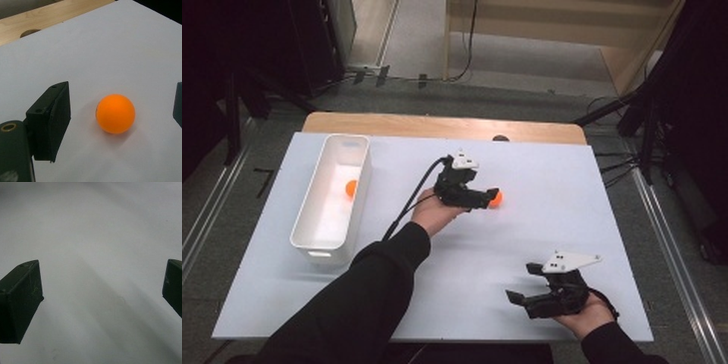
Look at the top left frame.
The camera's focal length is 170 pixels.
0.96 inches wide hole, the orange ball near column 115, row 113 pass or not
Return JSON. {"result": false}
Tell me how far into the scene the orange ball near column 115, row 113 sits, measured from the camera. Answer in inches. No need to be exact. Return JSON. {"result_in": 6}
